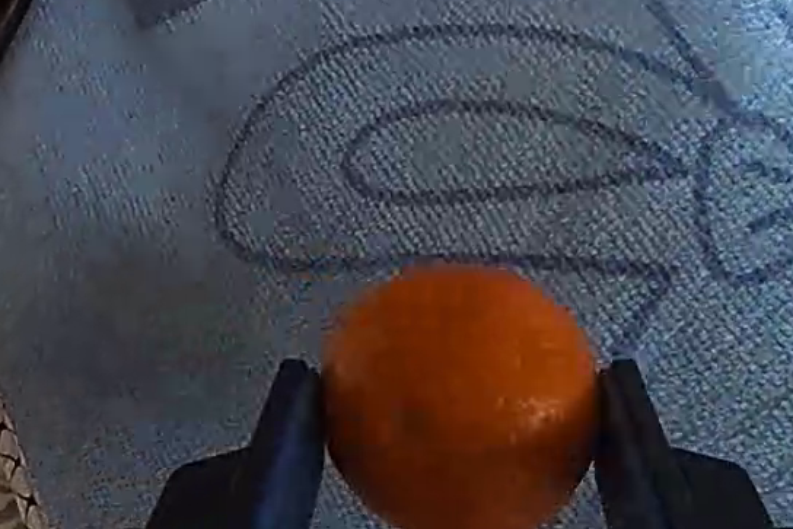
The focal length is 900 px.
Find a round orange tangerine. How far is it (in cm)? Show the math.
Pixel: (456, 376)
Endpoints: (325, 406), (596, 406)
Span in the image = 596 - 325 = 271 px
Real span ≈ 3.3 cm
Depth = focal length · real span / span in the image = 900 · 3.3 / 271 = 11.0 cm
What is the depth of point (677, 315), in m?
0.143
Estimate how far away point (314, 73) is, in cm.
17.9
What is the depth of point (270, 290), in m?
0.168
